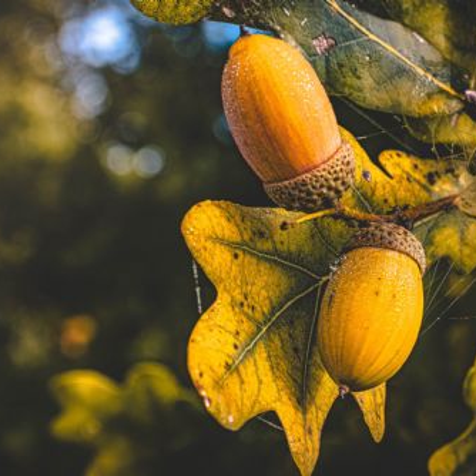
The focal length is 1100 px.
**Question:** What's the range from the camera to the textured acorn cap at (317, 184)? Roughly is fine. Tell me briefly.
**Answer:** In camera coordinates, the textured acorn cap at (317, 184) has a depth of 18 cm.

**Question:** real length of the acorn at (285, 124)? Roughly is fine. Tell me briefly.
**Answer:** At its longest, the acorn at (285, 124) measures roughly 3 cm.

